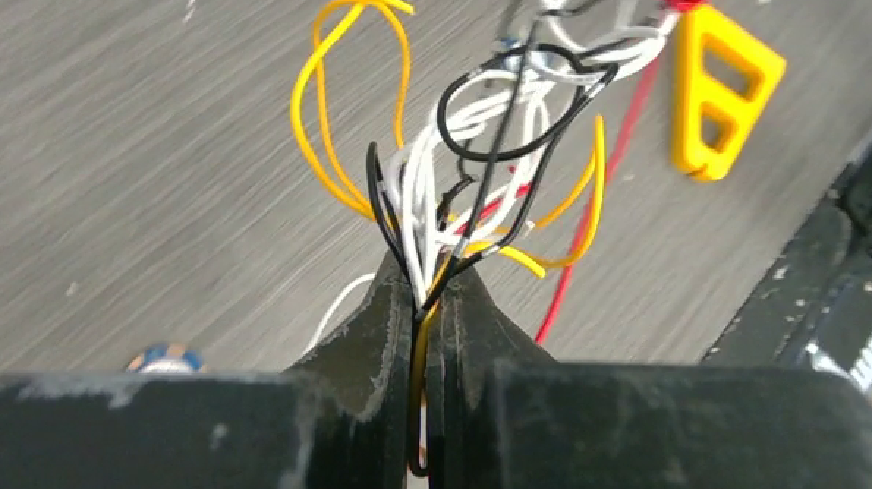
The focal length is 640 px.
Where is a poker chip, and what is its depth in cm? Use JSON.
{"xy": [169, 357], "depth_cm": 30.4}
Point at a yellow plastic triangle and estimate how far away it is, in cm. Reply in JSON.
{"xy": [708, 32], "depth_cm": 46.6}
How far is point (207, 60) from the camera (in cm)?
33.7
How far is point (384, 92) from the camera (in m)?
0.38
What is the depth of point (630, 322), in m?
0.42
